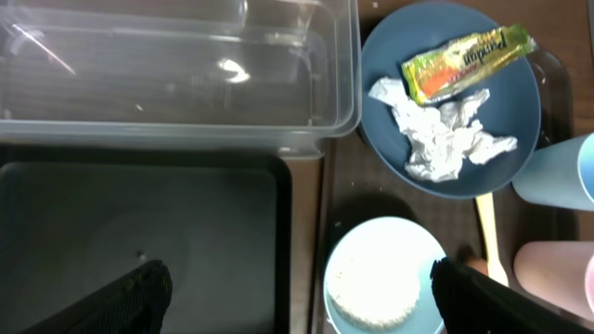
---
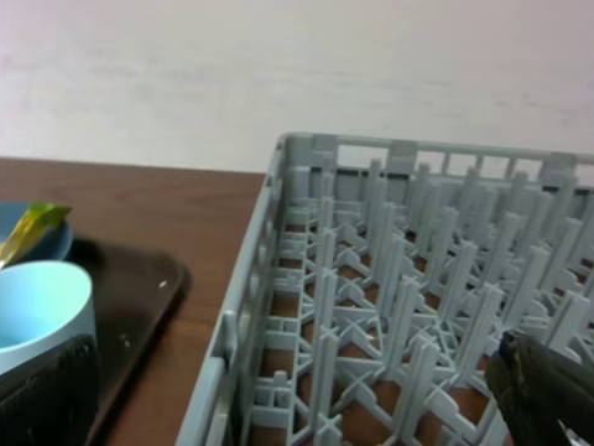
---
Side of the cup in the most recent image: left.
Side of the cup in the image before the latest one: right.
